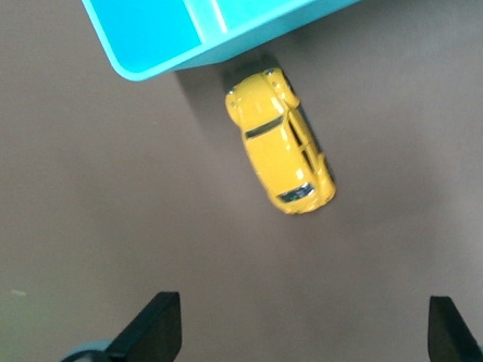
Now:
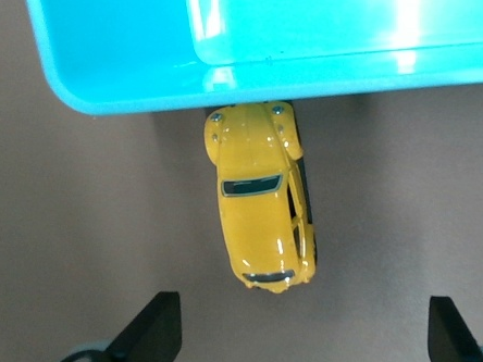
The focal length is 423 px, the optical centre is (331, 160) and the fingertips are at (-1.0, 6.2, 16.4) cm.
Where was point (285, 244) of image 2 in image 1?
[303, 172]
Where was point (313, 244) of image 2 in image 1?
[326, 167]
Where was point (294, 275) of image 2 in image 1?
[314, 189]
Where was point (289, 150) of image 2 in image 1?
[287, 100]
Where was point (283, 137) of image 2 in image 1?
[279, 90]
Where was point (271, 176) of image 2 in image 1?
[276, 118]
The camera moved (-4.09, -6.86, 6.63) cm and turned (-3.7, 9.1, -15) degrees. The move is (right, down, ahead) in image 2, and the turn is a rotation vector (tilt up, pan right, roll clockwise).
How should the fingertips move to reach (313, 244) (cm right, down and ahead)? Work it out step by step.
Match in image 1: (326, 167)
Lens distortion: small
Corrected for the turn = (326, 167) rotated by (3.7, -9.1, 15) degrees = (261, 129)
Shift in y = 129 - 244 = -115 px
Pixels from centre = 129 - 160 = -31 px
Depth = (focal length * move down - pixels from centre * move ahead) / shift = (423 * (-6.86) - (-31) * 6.63) / (-115) = (-2901.78 - (-205.53)) / (-115) = -2696.25 / (-115) = 23.4 cm
Right of the camera = (x - centre x) * depth / focal length = (313 - 331) * 23.4 / 423 = -1.0 cm
Down from the camera = (y - centre y) * depth / focal length = (244 - 160) * 23.4 / 423 = 4.6 cm
From the fingertips = (right, down, depth) - fingertips = (-1.0, 4.6, 23.4) - (-1.0, 6.2, 16.4) = (0.0, -1.6, 7.0) cm
Would the fingertips close on that exact spot? no
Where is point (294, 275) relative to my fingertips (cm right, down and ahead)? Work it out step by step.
Match in image 1: (314, 189)
Lens distortion: small
Corrected for the turn = (314, 189) rotated by (3.7, -9.1, 15) degrees = (243, 148)
Shift in y = 148 - 275 = -127 px
Pixels from centre = 148 - 160 = -12 px
Depth = (focal length * move down - pixels from centre * move ahead) / shift = (423 * (-6.86) - (-12) * 6.63) / (-127) = (-2901.78 - (-79.56)) / (-127) = -2822.22 / (-127) = 22.2 cm
Right of the camera = (x - centre x) * depth / focal length = (294 - 331) * 22.2 / 423 = -1.9 cm
Down from the camera = (y - centre y) * depth / focal length = (275 - 160) * 22.2 / 423 = 6.0 cm
From the fingertips = (right, down, depth) - fingertips = (-1.9, 6.0, 22.2) - (-1.0, 6.2, 16.4) = (-0.9, -0.2, 5.8) cm
Would the fingertips close on that exact spot? no
